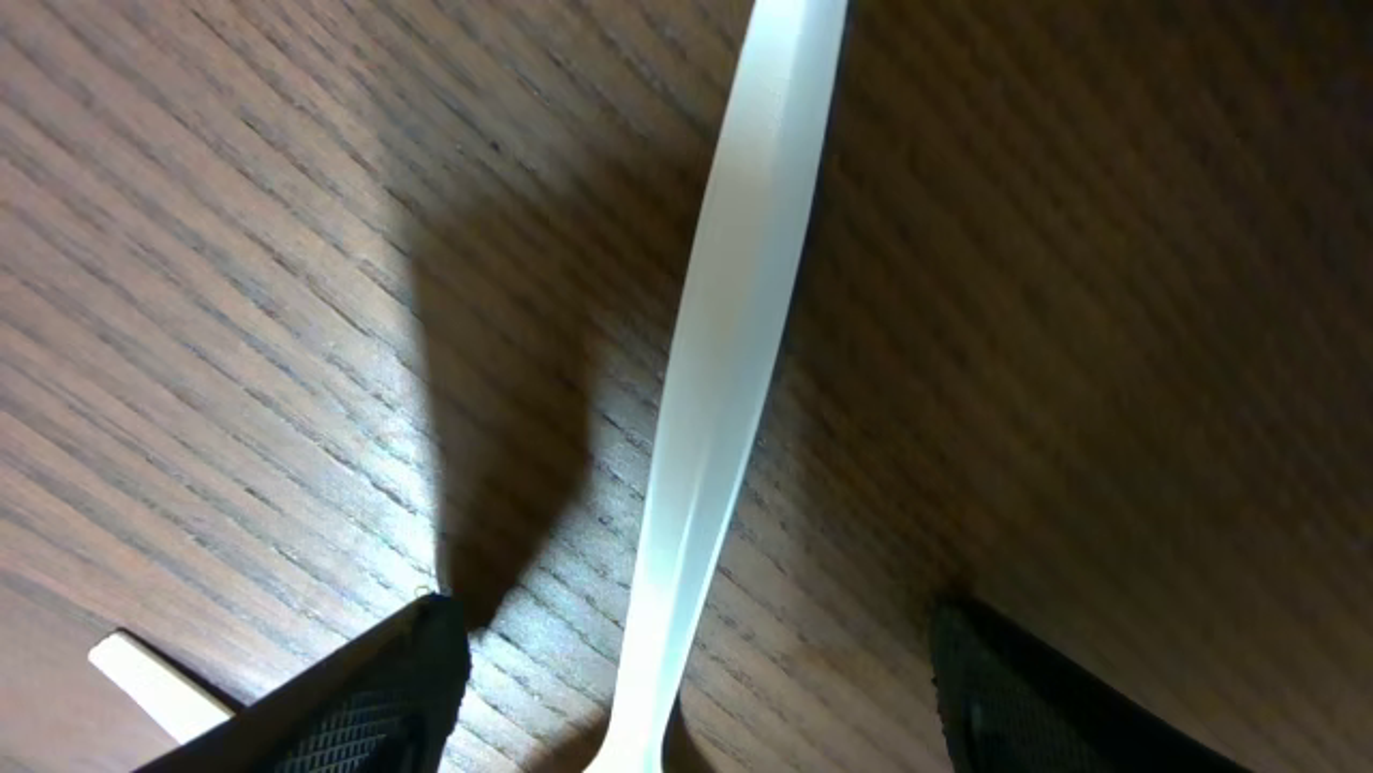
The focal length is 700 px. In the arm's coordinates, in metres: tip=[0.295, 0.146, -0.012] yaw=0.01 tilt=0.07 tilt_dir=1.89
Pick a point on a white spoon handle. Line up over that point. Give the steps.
White spoon handle: pixel (730, 366)
Spot straight below the gripper: (686, 633)
Gap right in the picture ≈ 0.004 m
Gap up in the picture ≈ 0.039 m
Picture right, in the arm's axes = (cos(yaw), sin(yaw)) = (cos(0.01), sin(0.01)) = (1.000, 0.010)
Picture up, in the arm's axes = (-sin(yaw), cos(yaw)) = (-0.010, 1.000)
Move = gap right × picture right + gap up × picture up = 0.004 × (1.000, 0.010) + 0.039 × (-0.010, 1.000) = (0.004, 0.039) m
Goal = tip + move = (0.295, 0.146) + (0.004, 0.039) = (0.299, 0.185) m
Length of the move = √(0.004² + 0.039²) = 0.039 m
Lined up already (within 0.02 m)? 0.039 ≥ 0.02, so no
